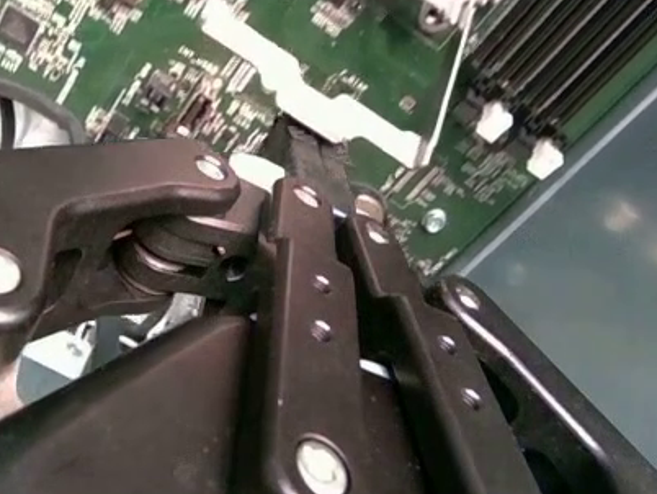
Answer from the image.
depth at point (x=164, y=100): 196 millimeters
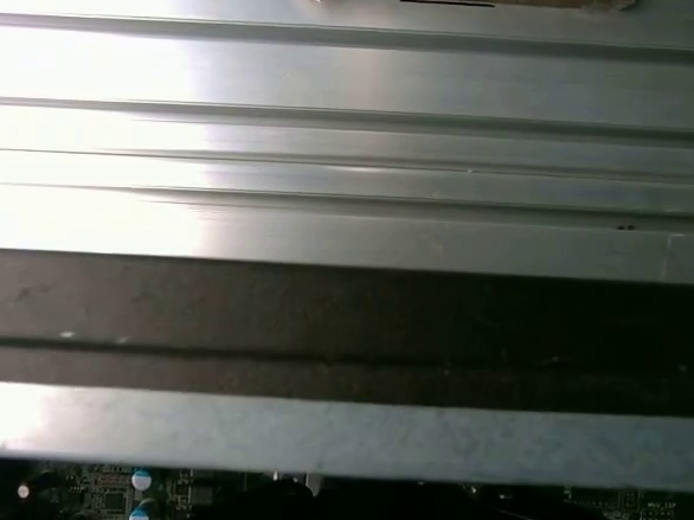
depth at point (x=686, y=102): 216 millimeters
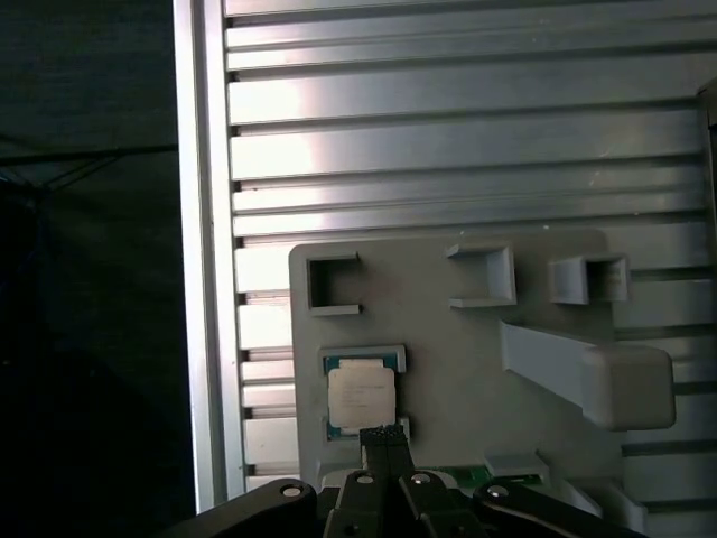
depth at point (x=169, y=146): 1178 millimeters
